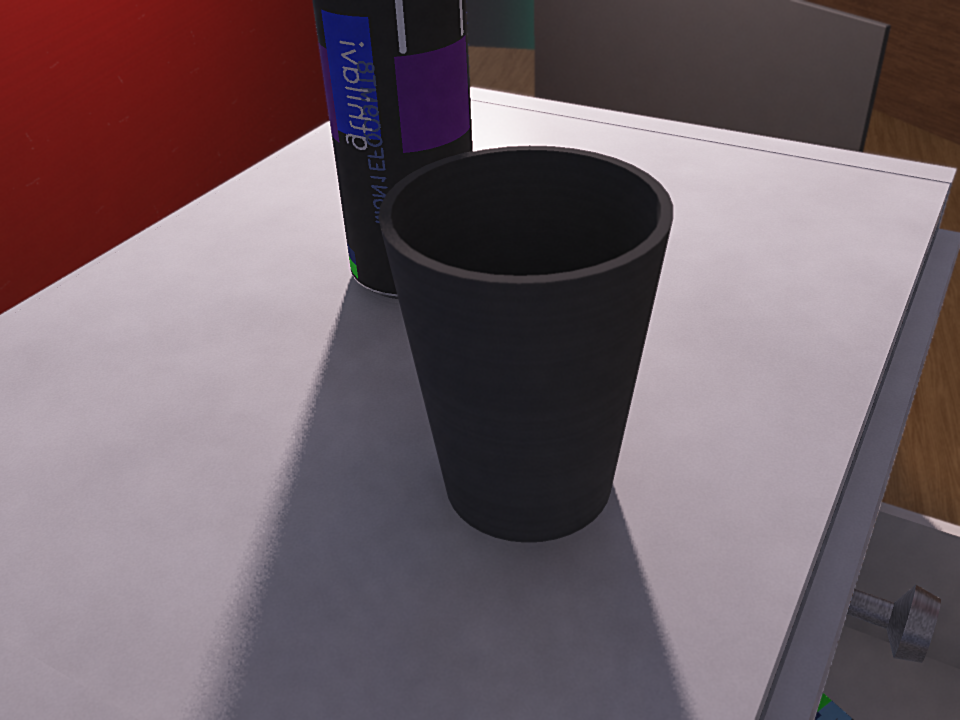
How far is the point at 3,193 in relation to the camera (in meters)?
1.003

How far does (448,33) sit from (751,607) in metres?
0.205

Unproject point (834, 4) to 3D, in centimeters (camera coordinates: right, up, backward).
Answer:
(167.0, 167.5, -437.6)

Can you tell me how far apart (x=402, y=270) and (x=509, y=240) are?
59mm

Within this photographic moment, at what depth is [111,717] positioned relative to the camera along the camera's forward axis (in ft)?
0.737

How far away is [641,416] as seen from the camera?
307 mm

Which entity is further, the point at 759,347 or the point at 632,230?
the point at 759,347

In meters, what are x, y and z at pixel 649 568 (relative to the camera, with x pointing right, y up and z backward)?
(0.047, -0.057, -0.256)

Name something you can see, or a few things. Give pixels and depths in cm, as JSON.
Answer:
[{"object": "cup", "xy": [527, 341], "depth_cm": 21.2}]

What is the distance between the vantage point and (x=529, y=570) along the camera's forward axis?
0.843ft

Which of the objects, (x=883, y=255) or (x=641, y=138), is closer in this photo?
(x=883, y=255)

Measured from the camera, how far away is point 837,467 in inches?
11.20

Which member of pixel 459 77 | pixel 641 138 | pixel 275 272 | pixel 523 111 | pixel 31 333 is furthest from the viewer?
pixel 523 111

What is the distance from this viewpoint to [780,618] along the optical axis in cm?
24.1

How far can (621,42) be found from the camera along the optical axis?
125.4 centimetres

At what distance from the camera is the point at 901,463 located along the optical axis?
2453 mm

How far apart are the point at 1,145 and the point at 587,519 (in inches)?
37.20

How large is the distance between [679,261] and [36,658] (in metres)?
0.272
